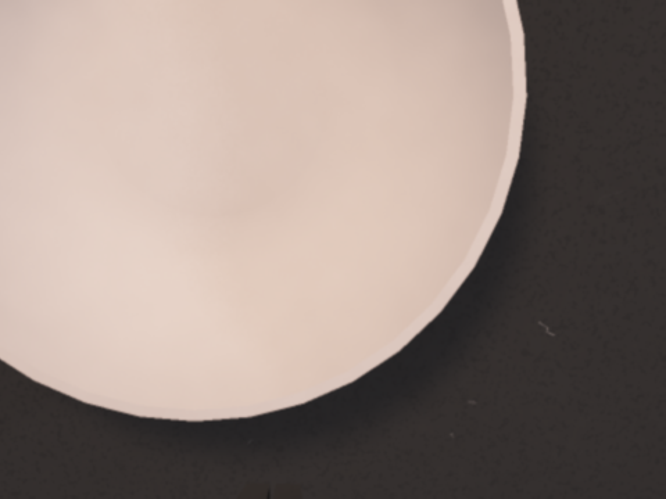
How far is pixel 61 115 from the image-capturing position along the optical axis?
209 mm

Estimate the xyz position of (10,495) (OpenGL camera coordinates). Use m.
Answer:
(-0.104, -0.080, -0.236)

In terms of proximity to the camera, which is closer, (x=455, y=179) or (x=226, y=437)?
(x=455, y=179)

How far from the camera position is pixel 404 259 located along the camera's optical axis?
0.195 m

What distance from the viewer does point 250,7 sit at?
0.663 feet

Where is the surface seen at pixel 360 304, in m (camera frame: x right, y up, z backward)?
(0.007, -0.015, -0.197)

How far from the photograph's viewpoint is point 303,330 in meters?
0.200

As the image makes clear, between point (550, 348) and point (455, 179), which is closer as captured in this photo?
point (455, 179)

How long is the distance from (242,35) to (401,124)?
0.168ft

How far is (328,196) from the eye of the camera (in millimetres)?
211

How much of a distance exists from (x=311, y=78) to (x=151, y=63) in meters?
0.045

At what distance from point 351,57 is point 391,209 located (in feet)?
0.145

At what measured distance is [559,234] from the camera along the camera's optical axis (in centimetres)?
21.5

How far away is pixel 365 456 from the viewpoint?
0.755 ft

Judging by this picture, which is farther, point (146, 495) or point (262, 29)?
point (146, 495)

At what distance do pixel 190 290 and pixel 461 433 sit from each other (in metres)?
0.095

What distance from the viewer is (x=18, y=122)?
20.5 centimetres
